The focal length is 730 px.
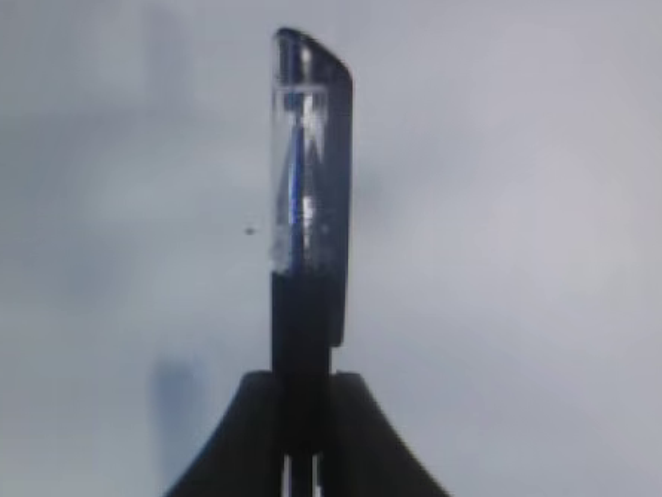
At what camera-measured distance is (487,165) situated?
253 mm

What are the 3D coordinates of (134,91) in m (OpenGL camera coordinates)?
(-0.071, 0.057, -0.262)

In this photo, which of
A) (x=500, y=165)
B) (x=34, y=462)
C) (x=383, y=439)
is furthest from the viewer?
(x=500, y=165)

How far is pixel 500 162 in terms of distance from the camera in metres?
0.253

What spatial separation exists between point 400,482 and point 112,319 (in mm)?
176

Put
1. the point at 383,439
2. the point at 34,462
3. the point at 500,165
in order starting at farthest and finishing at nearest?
the point at 500,165 > the point at 34,462 > the point at 383,439

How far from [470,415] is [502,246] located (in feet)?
0.185

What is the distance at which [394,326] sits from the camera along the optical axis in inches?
9.46

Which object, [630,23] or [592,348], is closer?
[592,348]

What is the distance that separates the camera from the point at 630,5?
26.7cm

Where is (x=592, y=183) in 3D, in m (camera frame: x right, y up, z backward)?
(0.088, 0.022, -0.251)

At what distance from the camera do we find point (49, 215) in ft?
0.824

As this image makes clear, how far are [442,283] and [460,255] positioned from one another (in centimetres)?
1.1

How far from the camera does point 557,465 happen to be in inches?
9.04

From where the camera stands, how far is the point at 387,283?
244mm

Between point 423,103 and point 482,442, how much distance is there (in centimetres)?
11.6

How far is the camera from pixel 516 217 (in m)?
0.249

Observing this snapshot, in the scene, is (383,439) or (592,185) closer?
(383,439)

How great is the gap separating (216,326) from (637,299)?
0.447ft

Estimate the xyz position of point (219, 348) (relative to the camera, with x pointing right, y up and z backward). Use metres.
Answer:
(-0.037, -0.033, -0.239)

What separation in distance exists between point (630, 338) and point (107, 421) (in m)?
0.169

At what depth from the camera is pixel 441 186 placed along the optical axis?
25.2cm
